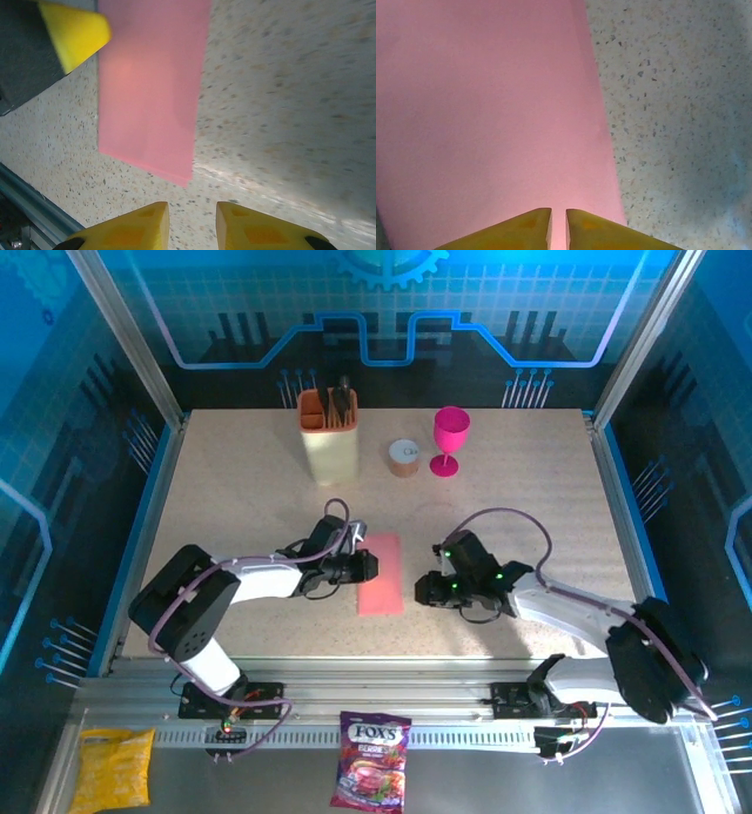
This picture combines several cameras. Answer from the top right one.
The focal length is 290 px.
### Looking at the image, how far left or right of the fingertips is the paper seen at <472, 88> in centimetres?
3.1 to the left

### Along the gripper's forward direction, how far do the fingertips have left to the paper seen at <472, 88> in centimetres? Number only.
3.0

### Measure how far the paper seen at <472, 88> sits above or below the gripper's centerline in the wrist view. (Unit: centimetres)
3.4 up

